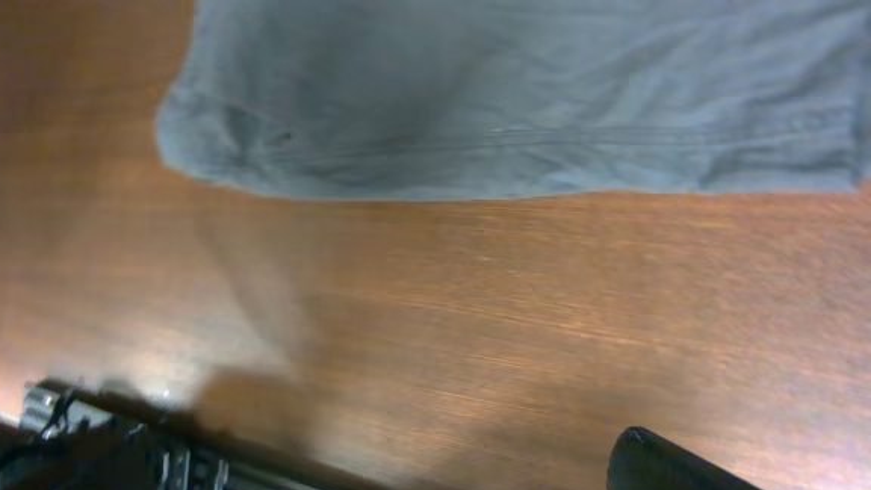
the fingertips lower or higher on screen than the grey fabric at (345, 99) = Lower.
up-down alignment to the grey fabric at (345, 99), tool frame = Up 33 mm.
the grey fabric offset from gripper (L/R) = Left 33 mm.
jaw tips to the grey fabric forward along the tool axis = 349 mm.
